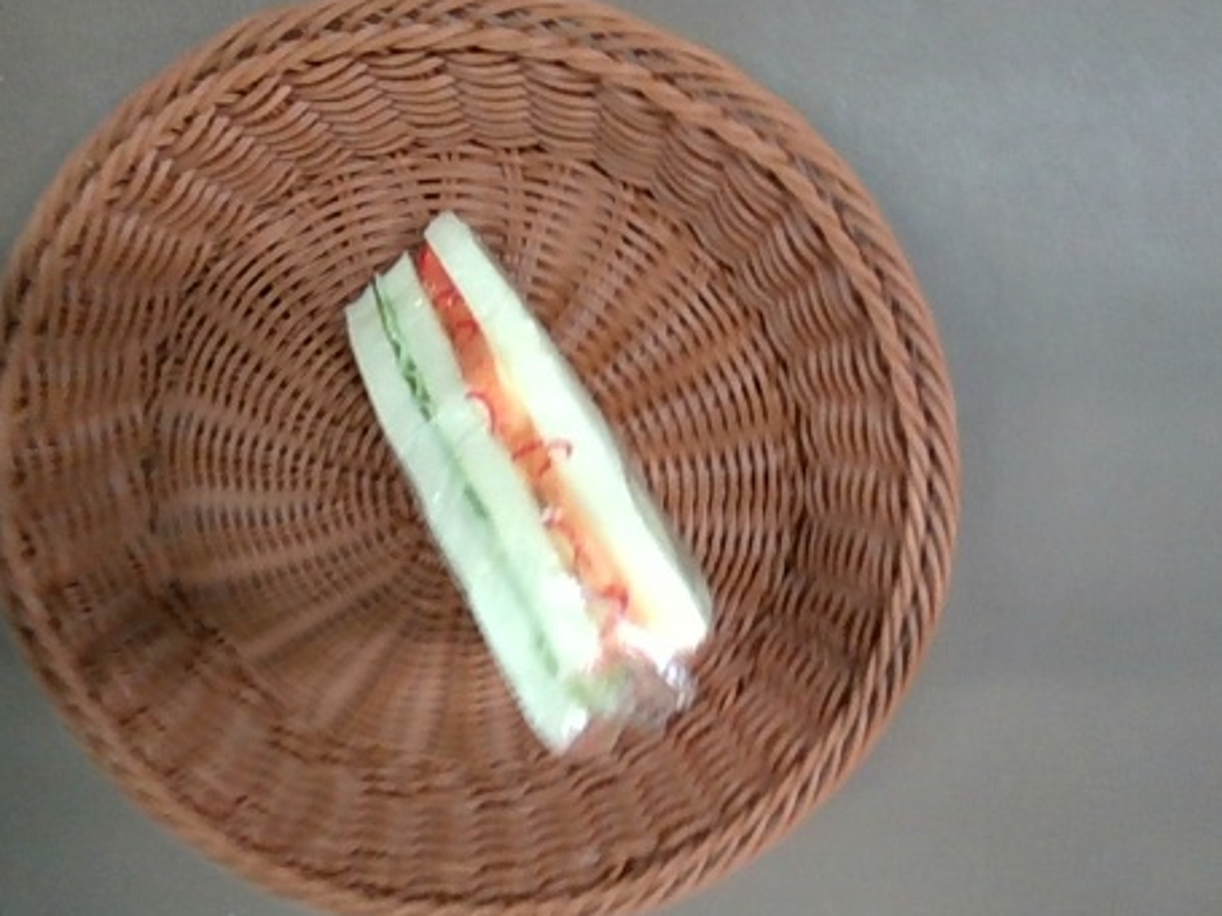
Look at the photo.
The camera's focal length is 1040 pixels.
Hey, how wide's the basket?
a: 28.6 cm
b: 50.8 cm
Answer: a
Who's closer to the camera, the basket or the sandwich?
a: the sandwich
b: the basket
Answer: a
